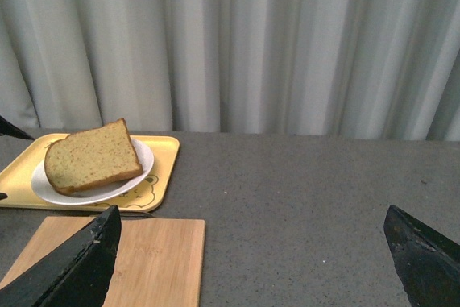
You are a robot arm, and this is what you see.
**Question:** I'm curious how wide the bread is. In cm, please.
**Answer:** 14.4 cm

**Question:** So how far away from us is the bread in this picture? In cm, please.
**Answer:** 53.2 cm

